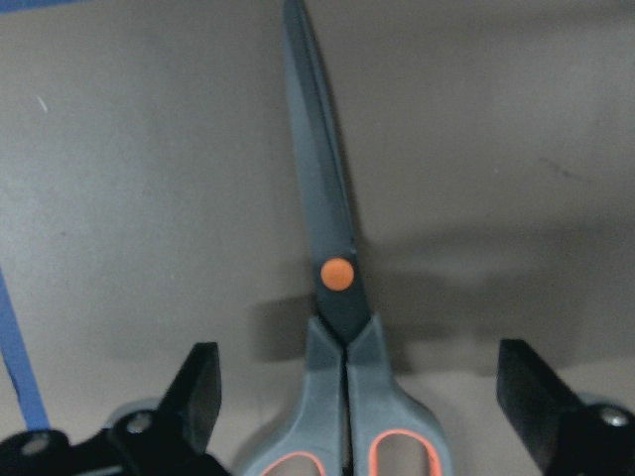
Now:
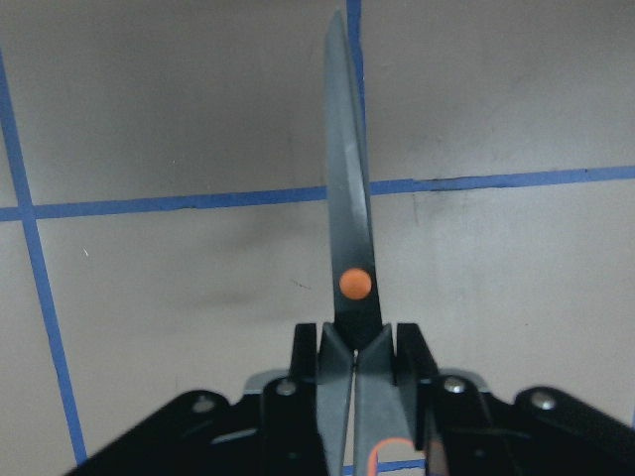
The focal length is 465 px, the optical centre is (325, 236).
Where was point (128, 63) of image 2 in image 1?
out of view
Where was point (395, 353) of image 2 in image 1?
on the gripper
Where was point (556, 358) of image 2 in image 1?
out of view
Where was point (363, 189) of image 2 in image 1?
moved
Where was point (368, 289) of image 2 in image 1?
moved
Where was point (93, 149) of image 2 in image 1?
out of view
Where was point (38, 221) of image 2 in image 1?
out of view
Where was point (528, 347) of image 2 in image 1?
out of view
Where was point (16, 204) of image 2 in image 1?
out of view
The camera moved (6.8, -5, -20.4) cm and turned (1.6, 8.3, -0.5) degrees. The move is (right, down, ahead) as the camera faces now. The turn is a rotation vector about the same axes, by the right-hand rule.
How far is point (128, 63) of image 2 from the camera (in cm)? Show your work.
Same point in image 1: out of view, so can't triangulate
Depth by eye ≈ 30.9 cm
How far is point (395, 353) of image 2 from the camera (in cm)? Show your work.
Same point in image 1: it moves with the camera, so can't triangulate
Depth by eye ≈ 15.1 cm
